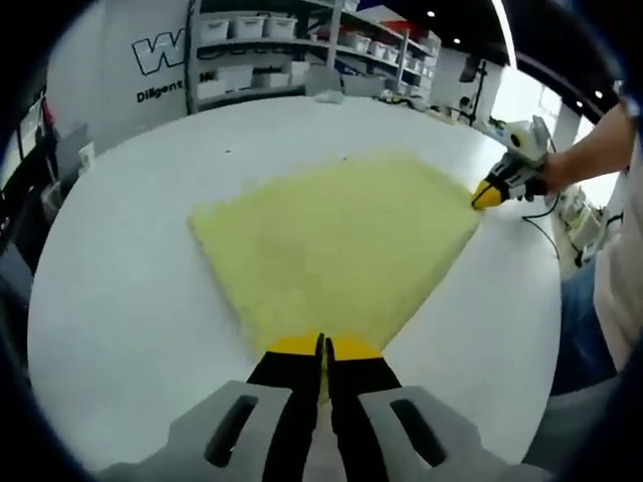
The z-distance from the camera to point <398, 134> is 52.4 cm.
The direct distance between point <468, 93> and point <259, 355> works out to 558.5 cm.
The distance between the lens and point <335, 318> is 14.3 cm.
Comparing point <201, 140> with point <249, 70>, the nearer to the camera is point <201, 140>.
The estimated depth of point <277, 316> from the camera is 13.8 cm.
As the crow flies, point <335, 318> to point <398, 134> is 55.8 cm.
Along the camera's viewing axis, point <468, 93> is 312.5 cm out.
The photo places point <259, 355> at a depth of 12.1 cm.
